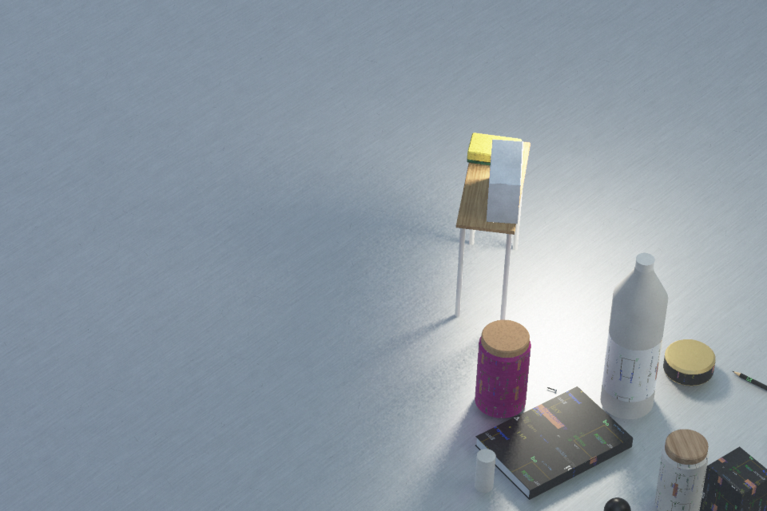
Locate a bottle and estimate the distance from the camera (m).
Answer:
(634, 342), 3.712 m

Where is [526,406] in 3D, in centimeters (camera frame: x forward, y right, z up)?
(384.1, 23.5, -25.0)

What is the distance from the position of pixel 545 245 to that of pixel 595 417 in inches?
18.03

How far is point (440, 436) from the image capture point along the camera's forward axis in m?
3.784

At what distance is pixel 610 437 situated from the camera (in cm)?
376.3

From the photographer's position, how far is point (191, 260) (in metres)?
4.096

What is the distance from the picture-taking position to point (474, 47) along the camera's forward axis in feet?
15.092

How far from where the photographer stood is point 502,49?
15.080ft

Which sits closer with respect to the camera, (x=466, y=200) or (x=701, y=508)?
(x=701, y=508)

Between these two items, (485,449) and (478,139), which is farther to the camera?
(478,139)

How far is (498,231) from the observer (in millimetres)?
3838

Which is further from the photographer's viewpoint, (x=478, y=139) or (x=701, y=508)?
(x=478, y=139)

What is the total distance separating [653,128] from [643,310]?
82.2 centimetres

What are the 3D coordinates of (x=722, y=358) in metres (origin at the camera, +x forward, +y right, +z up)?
(3.941, 0.574, -0.175)

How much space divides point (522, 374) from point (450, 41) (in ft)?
3.457

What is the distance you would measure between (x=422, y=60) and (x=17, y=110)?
2.598 ft

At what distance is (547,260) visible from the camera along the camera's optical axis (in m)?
4.120

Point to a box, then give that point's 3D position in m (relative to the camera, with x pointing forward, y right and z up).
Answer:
(505, 181), at (3.799, 0.199, 0.120)

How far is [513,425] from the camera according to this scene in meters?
3.778
